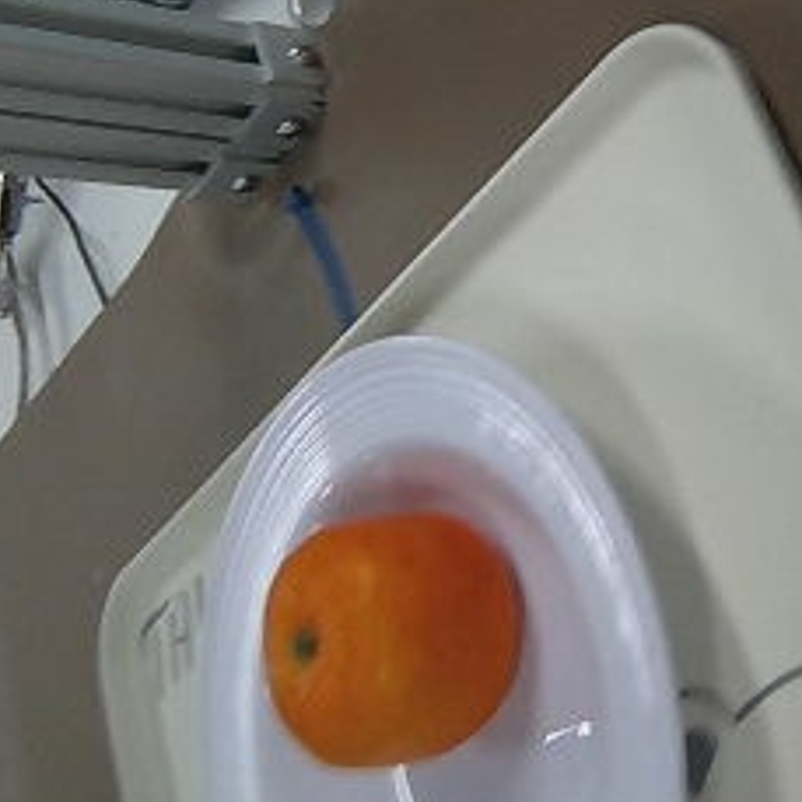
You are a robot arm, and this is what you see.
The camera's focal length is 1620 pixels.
How far from the camera would you say the orange is? No need to be exact. Reply in plain English.
The camera is 434 millimeters from the orange.
width of the orange? No need to be exact. Reply in plain English.
That'd be about 71 millimeters.
